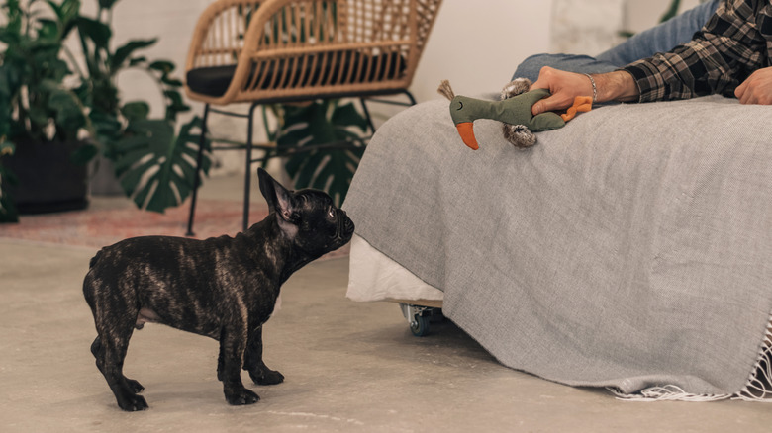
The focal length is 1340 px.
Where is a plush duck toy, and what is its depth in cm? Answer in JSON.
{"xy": [509, 112], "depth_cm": 215.7}
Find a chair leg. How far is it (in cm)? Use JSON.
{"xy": [198, 171], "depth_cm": 336.8}
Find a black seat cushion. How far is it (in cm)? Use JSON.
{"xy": [337, 68], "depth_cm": 316.0}
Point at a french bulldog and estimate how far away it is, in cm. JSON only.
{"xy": [210, 288], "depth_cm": 200.5}
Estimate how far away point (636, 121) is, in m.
2.117
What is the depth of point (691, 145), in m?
2.028
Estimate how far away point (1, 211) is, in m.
3.592
